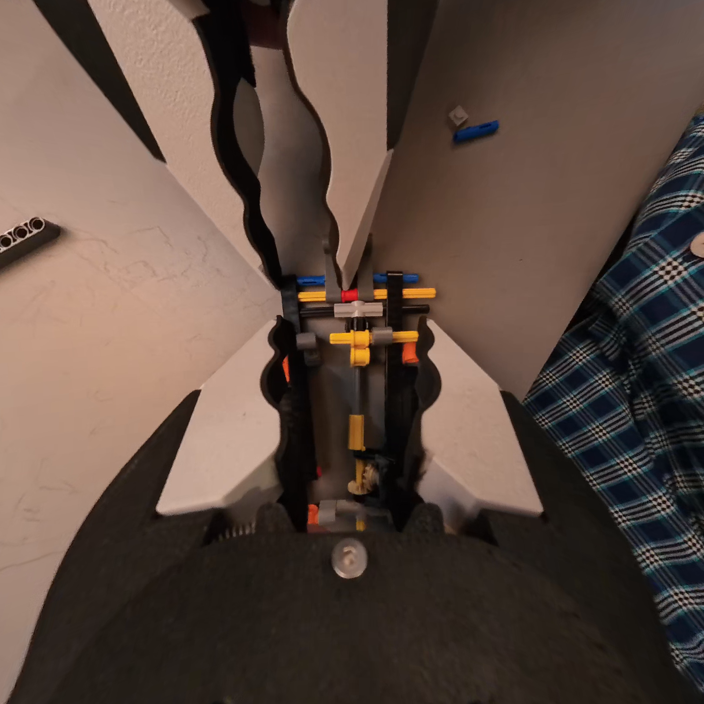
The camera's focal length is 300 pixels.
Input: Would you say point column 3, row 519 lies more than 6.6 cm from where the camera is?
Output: yes
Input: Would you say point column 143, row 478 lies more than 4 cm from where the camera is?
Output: yes
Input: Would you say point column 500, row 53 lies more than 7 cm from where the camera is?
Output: yes
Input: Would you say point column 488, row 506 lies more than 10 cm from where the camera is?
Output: no
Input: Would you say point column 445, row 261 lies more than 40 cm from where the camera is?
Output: no
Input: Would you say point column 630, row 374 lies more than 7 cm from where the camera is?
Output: yes
